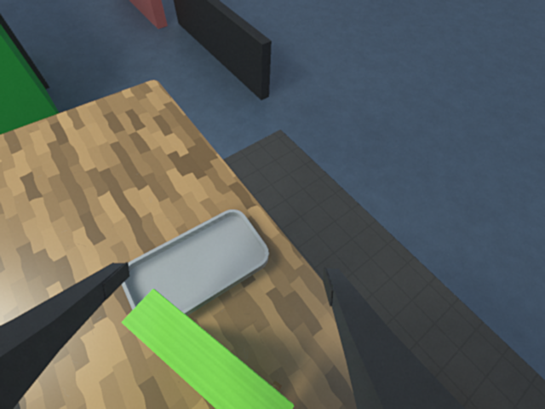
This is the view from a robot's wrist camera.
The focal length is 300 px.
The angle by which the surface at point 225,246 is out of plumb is 90 deg.
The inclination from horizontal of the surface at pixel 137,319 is 0 deg.
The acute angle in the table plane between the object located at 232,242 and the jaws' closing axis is 36 deg.
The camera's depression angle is 58 deg.
